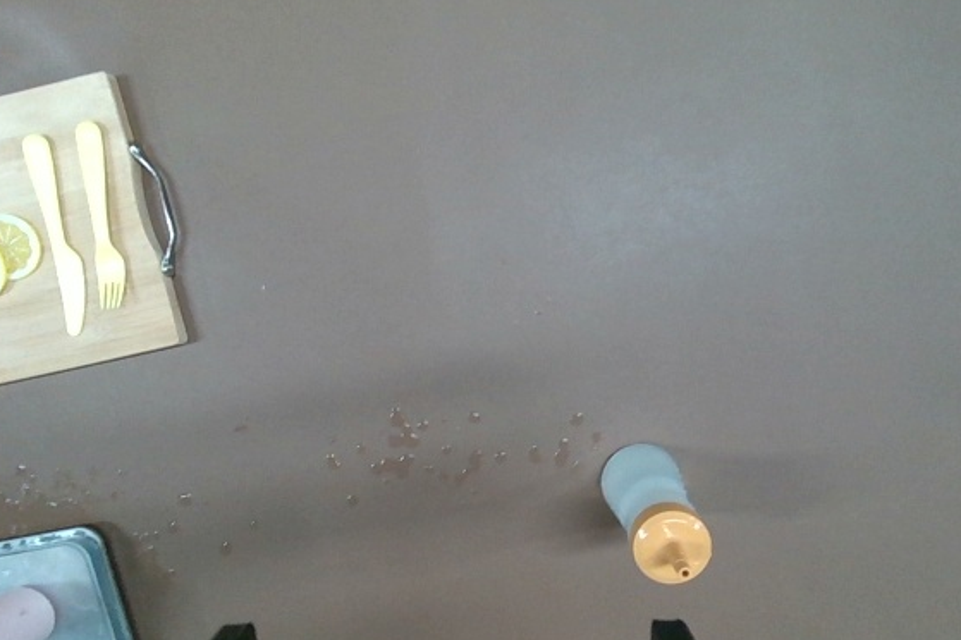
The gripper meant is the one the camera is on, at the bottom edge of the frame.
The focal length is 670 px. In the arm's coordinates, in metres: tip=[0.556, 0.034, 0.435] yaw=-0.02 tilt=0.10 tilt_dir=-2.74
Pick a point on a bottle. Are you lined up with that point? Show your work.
Bottle: at (640, 480)
Spot straight below the gripper: (528, 378)
Gap right in the picture: about 0.090 m
Gap up in the picture: about -0.071 m
Picture right, in the arm's axes = (cos(yaw), sin(yaw)) = (cos(-0.02), sin(-0.02)) = (1.000, -0.020)
Picture up, in the arm's axes = (-sin(yaw), cos(yaw)) = (0.020, 1.000)
Move = gap right * picture right + gap up * picture up = 0.090 * (1.000, -0.020) + (-0.071) * (0.020, 1.000) = (0.089, -0.073) m
New position = tip + move = (0.556, 0.034) + (0.089, -0.073) = (0.645, -0.039) m
Length of the move = sqrt(0.089^2 + (-0.073)^2) = 0.115 m
Lined up (within 0.02 m)? 0.115 >= 0.02, so no
